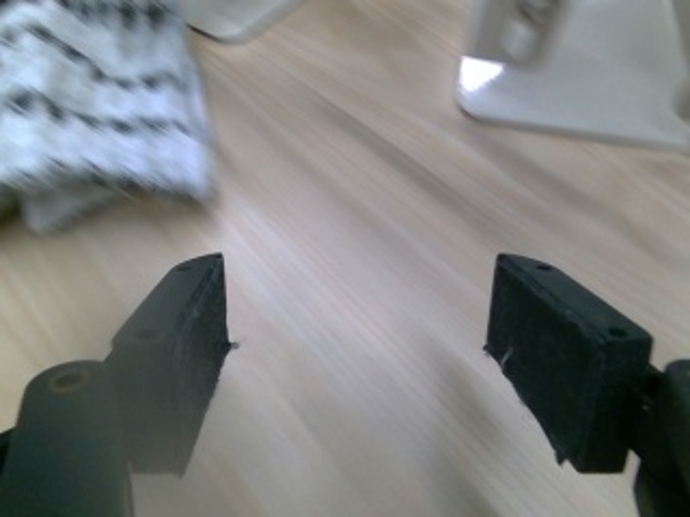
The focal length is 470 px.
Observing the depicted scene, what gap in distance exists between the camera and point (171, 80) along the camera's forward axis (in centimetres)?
17.3

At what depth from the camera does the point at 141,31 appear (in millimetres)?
176

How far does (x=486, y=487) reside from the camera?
0.112m

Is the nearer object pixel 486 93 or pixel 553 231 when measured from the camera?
pixel 553 231

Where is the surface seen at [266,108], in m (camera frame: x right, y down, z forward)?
(-0.031, -0.058, 0.179)

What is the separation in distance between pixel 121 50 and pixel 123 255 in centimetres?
8.0

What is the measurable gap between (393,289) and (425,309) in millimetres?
11

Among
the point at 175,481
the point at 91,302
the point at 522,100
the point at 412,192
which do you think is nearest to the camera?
the point at 175,481

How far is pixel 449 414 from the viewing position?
0.120 metres

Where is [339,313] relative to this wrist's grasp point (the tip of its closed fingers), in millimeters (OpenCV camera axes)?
(-4, 9, 22)

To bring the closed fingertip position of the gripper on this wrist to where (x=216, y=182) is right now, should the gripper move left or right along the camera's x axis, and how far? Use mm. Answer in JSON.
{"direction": "left", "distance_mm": 47}

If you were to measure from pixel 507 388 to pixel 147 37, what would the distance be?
17.6 cm

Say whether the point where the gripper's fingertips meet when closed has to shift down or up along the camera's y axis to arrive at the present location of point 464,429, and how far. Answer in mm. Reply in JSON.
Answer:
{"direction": "down", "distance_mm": 36}

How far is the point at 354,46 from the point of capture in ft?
0.654

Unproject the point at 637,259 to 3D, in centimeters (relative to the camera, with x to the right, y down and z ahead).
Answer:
(8.7, 0.0, 14.5)

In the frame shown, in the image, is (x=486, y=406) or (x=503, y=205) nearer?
(x=486, y=406)

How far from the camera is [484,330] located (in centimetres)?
13.3

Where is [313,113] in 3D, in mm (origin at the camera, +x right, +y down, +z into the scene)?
(-12, -56, 178)

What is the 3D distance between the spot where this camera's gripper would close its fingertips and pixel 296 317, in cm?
2.9

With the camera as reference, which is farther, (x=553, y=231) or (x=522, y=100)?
(x=522, y=100)

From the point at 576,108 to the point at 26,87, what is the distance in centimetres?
19.1

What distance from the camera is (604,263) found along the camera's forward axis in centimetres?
14.4

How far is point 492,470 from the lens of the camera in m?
0.114

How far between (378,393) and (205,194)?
0.086 m

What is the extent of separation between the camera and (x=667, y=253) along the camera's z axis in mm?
146

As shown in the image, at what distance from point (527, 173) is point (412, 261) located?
0.177 ft

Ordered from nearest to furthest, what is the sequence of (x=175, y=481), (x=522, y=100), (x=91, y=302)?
(x=175, y=481)
(x=91, y=302)
(x=522, y=100)
